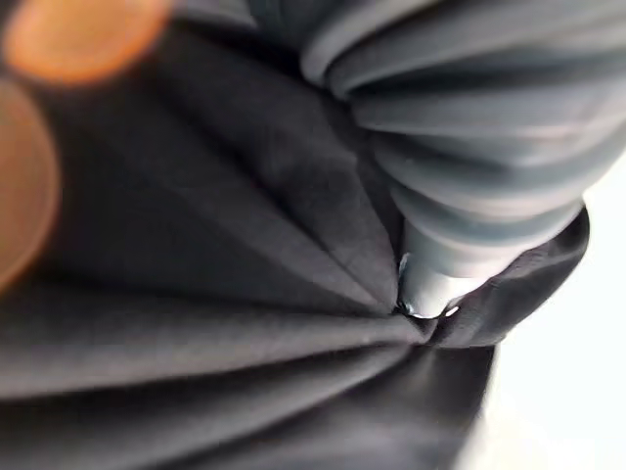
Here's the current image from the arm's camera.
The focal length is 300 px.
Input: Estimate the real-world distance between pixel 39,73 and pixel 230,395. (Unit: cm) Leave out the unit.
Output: 9.5
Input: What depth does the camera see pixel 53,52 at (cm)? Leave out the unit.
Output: 7.9
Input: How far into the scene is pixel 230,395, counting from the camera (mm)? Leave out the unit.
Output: 75
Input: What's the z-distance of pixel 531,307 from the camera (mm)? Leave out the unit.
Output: 112
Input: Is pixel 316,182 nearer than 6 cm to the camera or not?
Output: Nope.
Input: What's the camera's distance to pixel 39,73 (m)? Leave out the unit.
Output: 0.078
